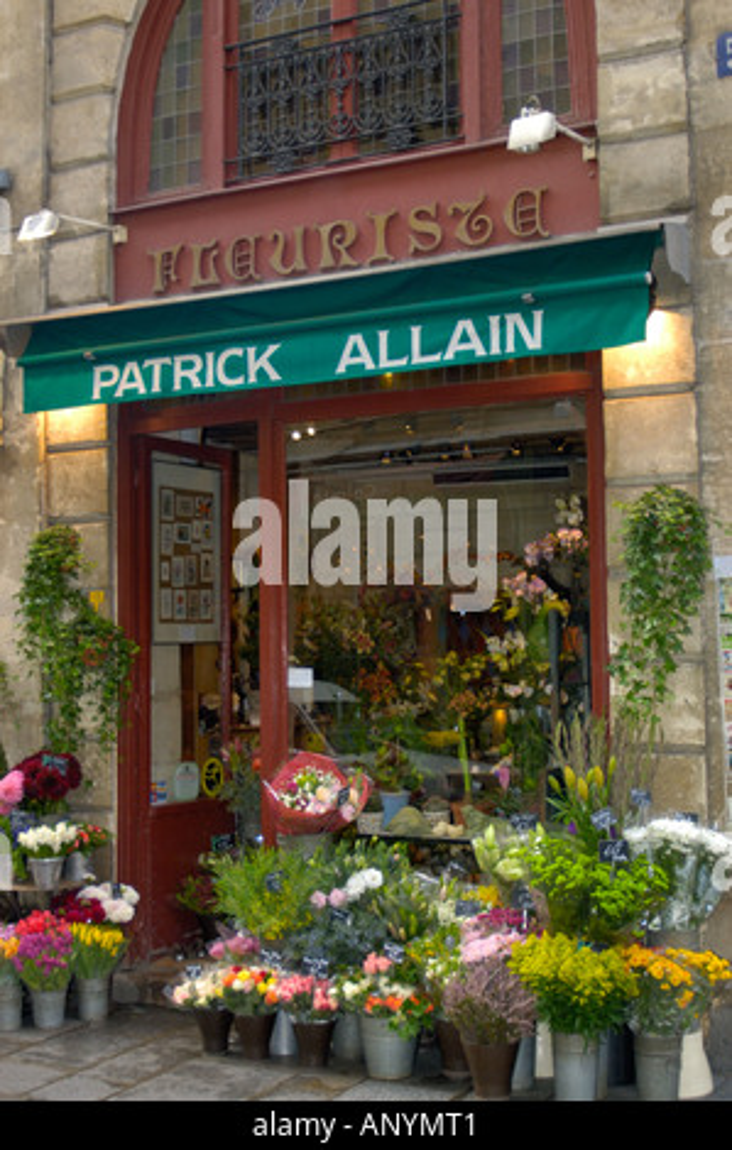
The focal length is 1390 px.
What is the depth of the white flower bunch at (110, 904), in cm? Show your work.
Opposite edges: (77, 896), (139, 896)
Actual span ≈ 34.4 cm
Span in pixels = 139 − 77 = 62 px
Distance = focal length × actual span / span in pixels = 1390 × 34.4 / 62 = 771.2 cm
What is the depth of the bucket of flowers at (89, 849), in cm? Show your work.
Opposite edges: (92, 823), (79, 880)
Actual span ≈ 32.8 cm
Span in pixels = √((92 − 79)² + (880 − 823)²) = 58 px
Distance = focal length × actual span / span in pixels = 1390 × 32.8 / 58 = 786.1 cm
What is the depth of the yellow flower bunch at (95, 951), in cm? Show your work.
Opposite edges: (72, 947), (126, 947)
Actual span ≈ 28.9 cm
Span in pixels = 126 − 72 = 54 px
Distance = focal length × actual span / span in pixels = 1390 × 28.9 / 54 = 743.9 cm
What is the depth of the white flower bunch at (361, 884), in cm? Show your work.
Opposite edges: (345, 892), (382, 873)
Actual span ≈ 20.4 cm
Span in pixels = √((382 − 345)² + (892 − 873)²) = 42 px
Distance = focal length × actual span / span in pixels = 1390 × 20.4 / 42 = 675.1 cm
